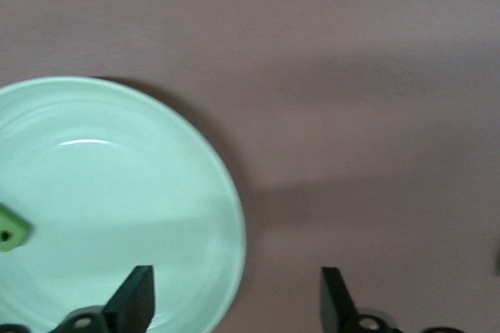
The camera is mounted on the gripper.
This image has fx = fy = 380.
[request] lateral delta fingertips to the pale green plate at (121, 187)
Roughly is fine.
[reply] Left 3 inches
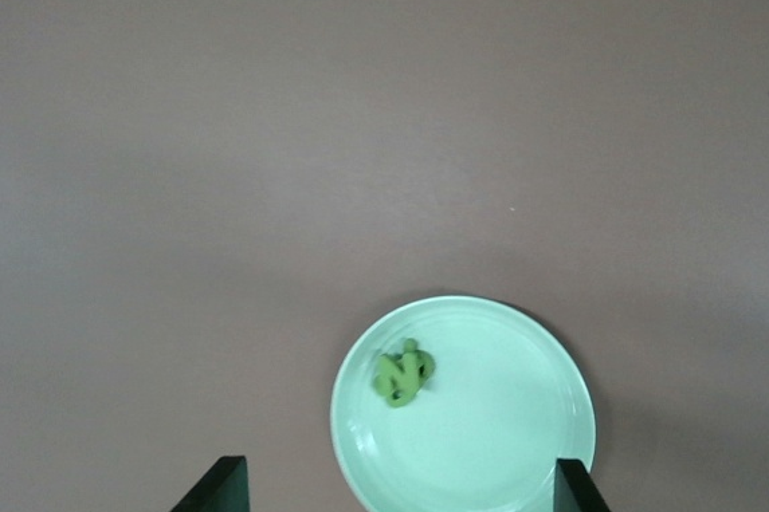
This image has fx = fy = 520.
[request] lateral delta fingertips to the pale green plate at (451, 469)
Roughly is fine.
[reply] Right 1 inch
